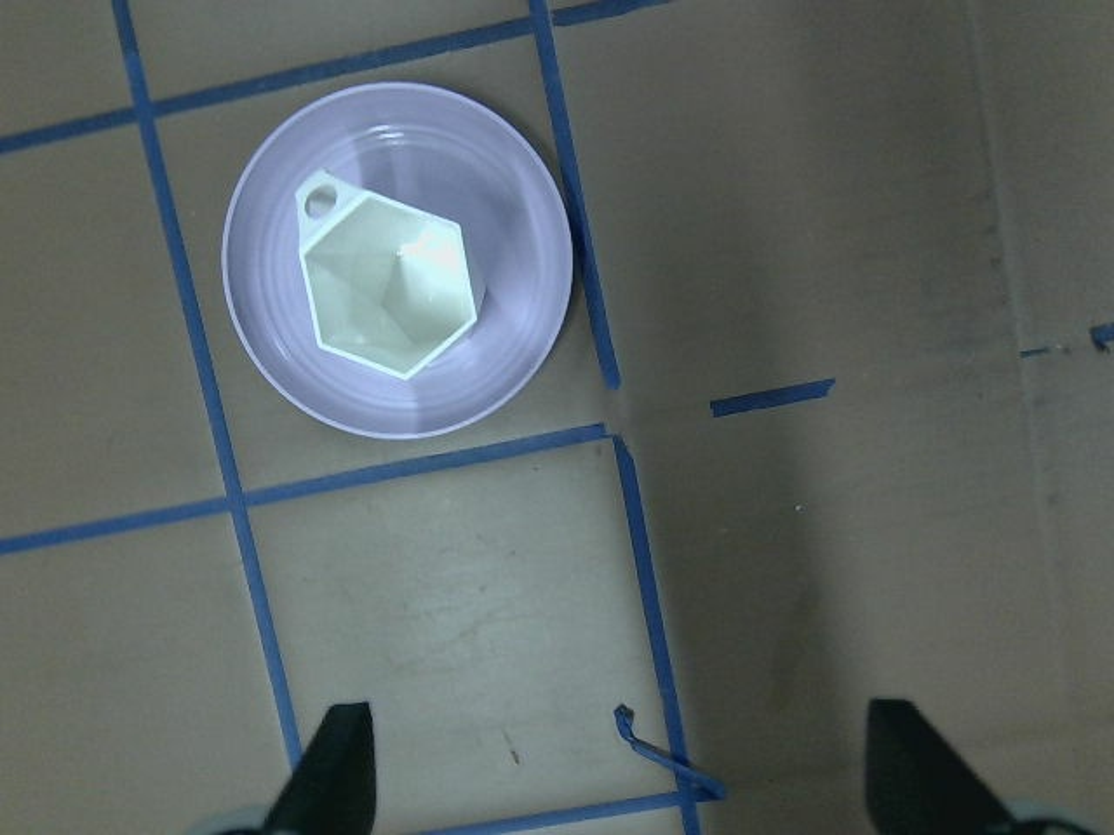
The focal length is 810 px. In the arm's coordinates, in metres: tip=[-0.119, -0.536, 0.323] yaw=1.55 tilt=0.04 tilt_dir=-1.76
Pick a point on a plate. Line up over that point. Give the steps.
Plate: pixel (423, 146)
Where the gripper would land: (604, 462)
Gap right in the image ~ -0.103 m
Gap up in the image ~ 0.184 m
Image right, in the arm's axes = (cos(yaw), sin(yaw)) = (cos(1.55), sin(1.55)) = (0.021, 1.000)
Image up, in the arm's axes = (-sin(yaw), cos(yaw)) = (-1.000, 0.021)
Move = gap right * image right + gap up * image up = -0.103 * (0.021, 1.000) + 0.184 * (-1.000, 0.021) = (-0.186, -0.099) m
Goal = tip + move = (-0.119, -0.536) + (-0.186, -0.099) = (-0.305, -0.635) m
Distance to move = sqrt((-0.186)**2 + (-0.099)**2) = 0.211 m
Lined up before the move (within 0.02 m)? 0.211 >= 0.02, so no
